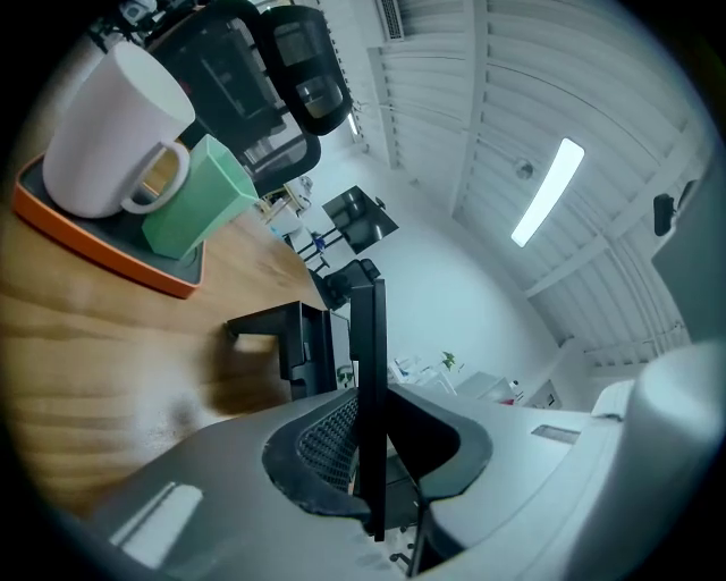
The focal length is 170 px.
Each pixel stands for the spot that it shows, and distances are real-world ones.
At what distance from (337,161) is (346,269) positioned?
3.158 metres

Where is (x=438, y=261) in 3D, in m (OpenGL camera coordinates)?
(0.973, 0.405, -2.174)

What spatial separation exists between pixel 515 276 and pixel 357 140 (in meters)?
4.361

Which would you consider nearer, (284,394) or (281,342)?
(281,342)

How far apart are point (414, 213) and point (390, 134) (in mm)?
1614

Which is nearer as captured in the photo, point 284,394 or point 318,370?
point 318,370

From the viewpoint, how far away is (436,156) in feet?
6.705

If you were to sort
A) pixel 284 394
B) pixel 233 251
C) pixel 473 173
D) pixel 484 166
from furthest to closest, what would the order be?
pixel 473 173 → pixel 484 166 → pixel 233 251 → pixel 284 394

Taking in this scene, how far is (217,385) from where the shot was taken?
0.104 metres

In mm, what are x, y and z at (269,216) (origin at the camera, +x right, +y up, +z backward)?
(-1428, 1125, -2233)

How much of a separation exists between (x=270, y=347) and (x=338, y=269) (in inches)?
86.71

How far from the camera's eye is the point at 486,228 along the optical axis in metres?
2.077

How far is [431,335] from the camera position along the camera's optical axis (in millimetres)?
1887

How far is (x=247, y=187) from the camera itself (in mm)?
119

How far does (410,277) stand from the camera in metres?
2.173

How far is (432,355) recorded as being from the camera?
1.814m

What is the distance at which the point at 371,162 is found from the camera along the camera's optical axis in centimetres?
325.3

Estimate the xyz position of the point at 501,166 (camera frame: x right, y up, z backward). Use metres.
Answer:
(1.461, 1.349, -1.298)

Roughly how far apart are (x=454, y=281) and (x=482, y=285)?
0.384m

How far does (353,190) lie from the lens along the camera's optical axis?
8.086 feet

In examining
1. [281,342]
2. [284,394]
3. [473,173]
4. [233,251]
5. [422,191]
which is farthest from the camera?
[422,191]

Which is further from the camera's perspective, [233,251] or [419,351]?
[419,351]

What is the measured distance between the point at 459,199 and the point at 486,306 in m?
1.545
